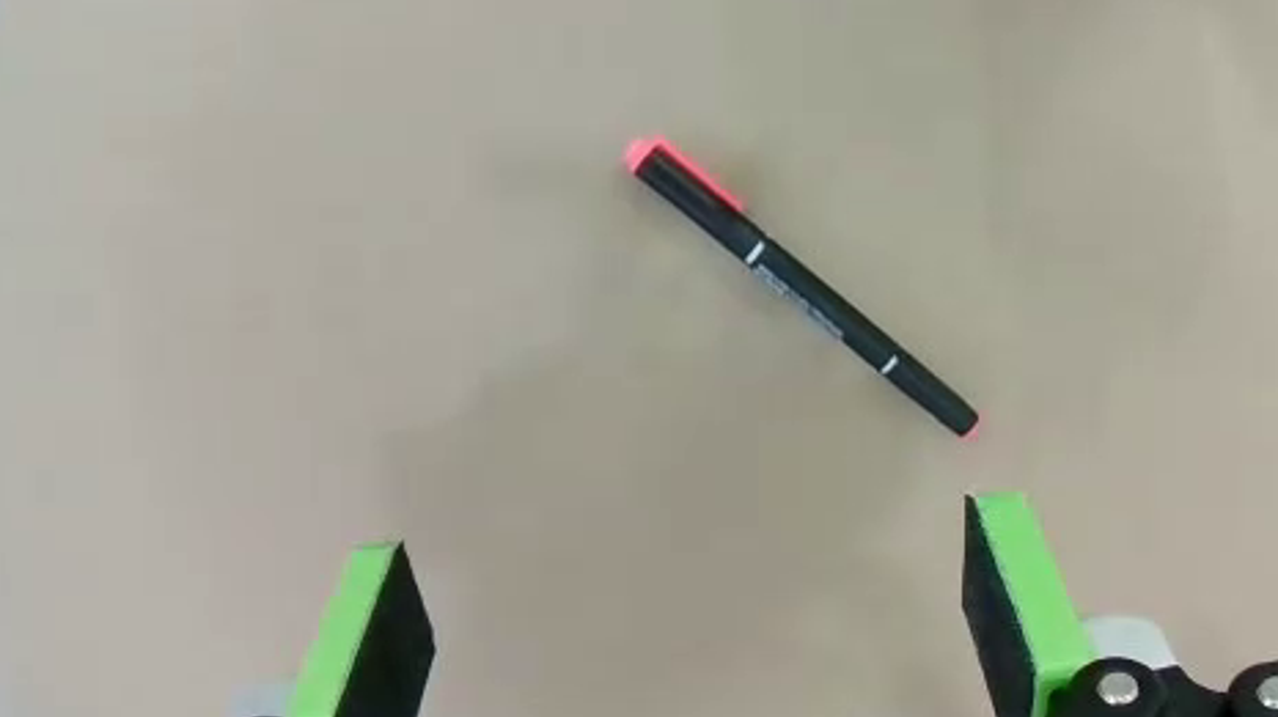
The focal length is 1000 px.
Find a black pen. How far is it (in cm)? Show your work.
Pixel: (801, 289)
Endpoints: (632, 145), (976, 423)
Size in pixels = √((976 − 632)² + (423 − 145)²) = 442 px
Physical size ≈ 13.5 cm
Distance from the camera = focal length × physical size ÷ size in pixels = 1000 × 13.5 ÷ 442 = 30.5 cm
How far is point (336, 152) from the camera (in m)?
0.31
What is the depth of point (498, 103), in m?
0.30
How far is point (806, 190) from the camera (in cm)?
30.3
